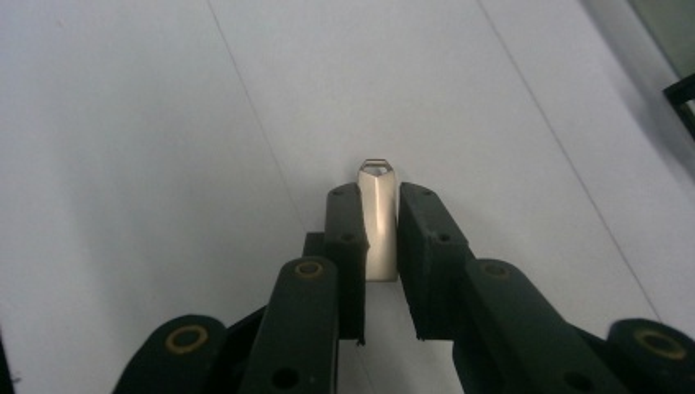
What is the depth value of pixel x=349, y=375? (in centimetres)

11.5

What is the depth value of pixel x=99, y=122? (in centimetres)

13.0

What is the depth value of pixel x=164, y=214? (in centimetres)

12.5

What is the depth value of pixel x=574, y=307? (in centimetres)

11.5

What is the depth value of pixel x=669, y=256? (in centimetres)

11.6

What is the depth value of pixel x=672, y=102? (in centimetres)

11.5

